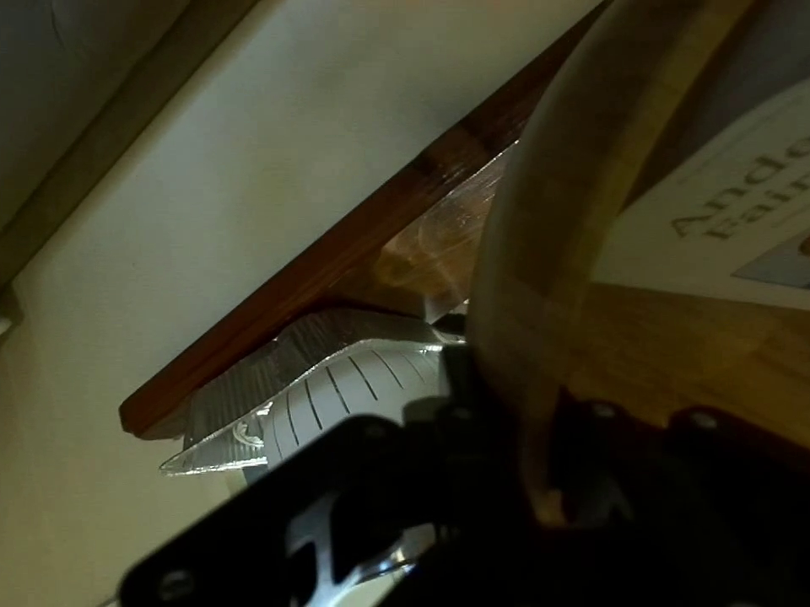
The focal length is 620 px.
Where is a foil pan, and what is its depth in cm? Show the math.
Position in the image: (332, 334)
Endpoints: (161, 466), (400, 317)
Size in the image = sqrt((400 - 161)^2 + (466 - 317)^2) = 282 px
True size: about 25.8 cm
Depth = focal length * true size / size in the image = 620 * 25.8 / 282 = 56.7 cm
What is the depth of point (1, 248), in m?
0.834
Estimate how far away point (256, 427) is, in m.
0.557
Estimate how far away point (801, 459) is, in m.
0.108
